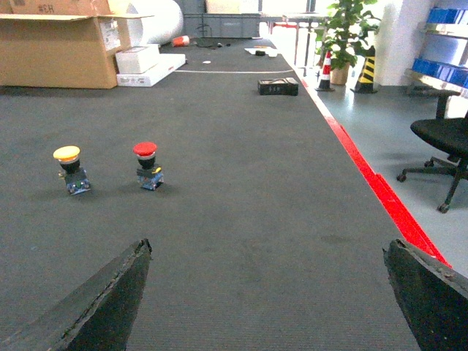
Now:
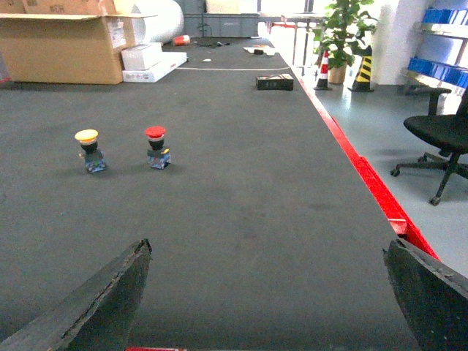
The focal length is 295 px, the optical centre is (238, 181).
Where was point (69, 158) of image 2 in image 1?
[48, 176]
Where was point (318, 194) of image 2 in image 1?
[331, 221]
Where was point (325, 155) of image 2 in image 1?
[336, 172]
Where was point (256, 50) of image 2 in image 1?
[257, 52]
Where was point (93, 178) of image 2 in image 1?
[74, 201]
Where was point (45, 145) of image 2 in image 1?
[26, 160]
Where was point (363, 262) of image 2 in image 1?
[391, 317]
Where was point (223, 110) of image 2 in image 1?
[223, 117]
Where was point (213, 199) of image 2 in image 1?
[210, 229]
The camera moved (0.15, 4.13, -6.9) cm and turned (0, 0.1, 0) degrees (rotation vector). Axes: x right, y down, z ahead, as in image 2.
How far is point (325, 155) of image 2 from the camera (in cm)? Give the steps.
Same point in image 1: (336, 172)
Lens distortion: small
Corrected for the turn = (336, 172) rotated by (0, -0.1, 0) degrees = (335, 172)
Disparity in y = 172 - 155 = 17 px
Pixels from centre = 172 - 181 = -9 px
Depth = (focal length * move down - pixels from centre * move ahead) / disparity = (295 * 4.13 - (-9) * (-6.9)) / 17 = (1218.35 - 62.1) / 17 = 1156.25 / 17 = 68.0 cm
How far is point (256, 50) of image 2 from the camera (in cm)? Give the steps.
Same point in image 1: (257, 52)
Lens distortion: small
Corrected for the turn = (257, 52) rotated by (0, -0.1, 0) degrees = (256, 52)
Disparity in y = 52 - 50 = 2 px, too small to triangulate
Depth by eye ~ 198.9 cm
